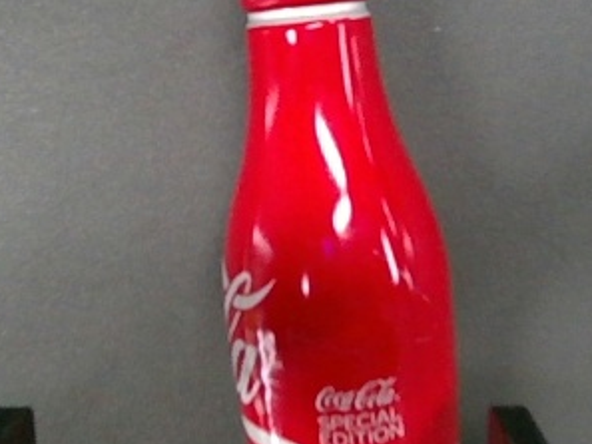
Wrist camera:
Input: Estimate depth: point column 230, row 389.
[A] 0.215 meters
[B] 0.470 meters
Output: A
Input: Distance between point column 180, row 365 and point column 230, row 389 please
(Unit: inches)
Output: 0.6 inches
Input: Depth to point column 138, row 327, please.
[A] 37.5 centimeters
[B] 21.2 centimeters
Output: B
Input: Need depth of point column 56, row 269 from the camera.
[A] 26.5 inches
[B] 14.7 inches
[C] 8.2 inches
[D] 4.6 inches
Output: C
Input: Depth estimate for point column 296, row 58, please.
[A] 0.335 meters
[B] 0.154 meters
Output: B
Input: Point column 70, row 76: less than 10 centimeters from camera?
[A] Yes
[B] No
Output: B
